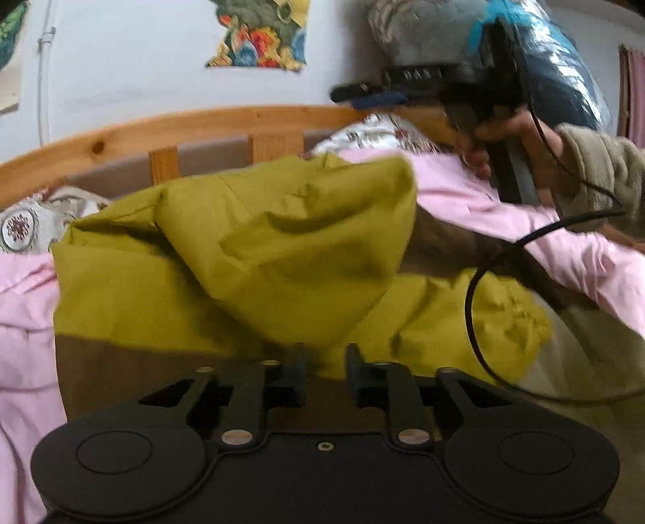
The surface at (194, 126) and the surface at (223, 389): which of them is farther from the lens?
Options: the surface at (194, 126) | the surface at (223, 389)
Answer:
the surface at (194, 126)
How much distance separates the camera from the surface at (138, 236)?
Options: 15.3 cm | 27.3 cm
Answer:
27.3 cm
Please verify whether the lens is less than 80 cm from the surface at (480, 228).
Options: No | Yes
Answer:
Yes
Is the surface at (139, 296) or is the surface at (212, 77) the farther one from the camera?
Options: the surface at (212, 77) | the surface at (139, 296)
Answer:
the surface at (212, 77)
distance camera the surface at (168, 325)
Options: 4.4 cm | 9.6 cm | 2.1 cm | 20.9 cm
Answer:
20.9 cm
So how far is the surface at (223, 389) from the surface at (138, 236)?
Options: 15.4 cm | 26.2 cm | 44.6 cm
Answer:
26.2 cm
